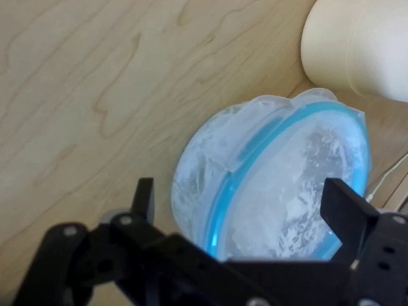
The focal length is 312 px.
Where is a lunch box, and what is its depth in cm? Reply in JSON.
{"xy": [278, 169], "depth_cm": 21.0}
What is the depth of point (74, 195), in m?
0.218
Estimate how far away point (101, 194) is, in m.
0.229
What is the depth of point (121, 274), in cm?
11.6
